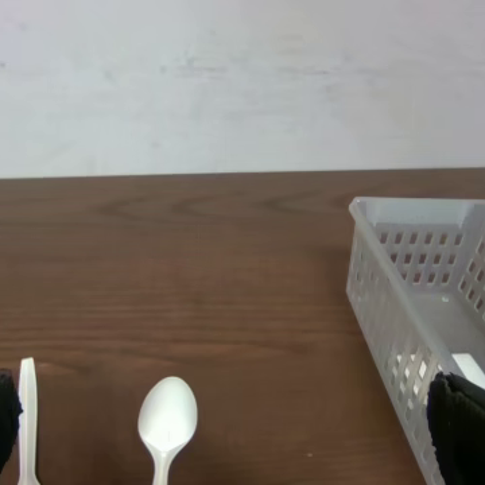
* **Image up/down needed from the tool axis for the spoon @ (169, 408):** Down
* **the spoon @ (169, 408) approach depth from the jaw tips:** 13.7 cm
* **L/R offset from the fingertips to the spoon @ (169, 408):** 3.2 cm to the left
* **the white basket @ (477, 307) lateral side relative to the gripper:** Right
* **the white basket ahead of fingertips along the gripper's axis:** 23.2 cm
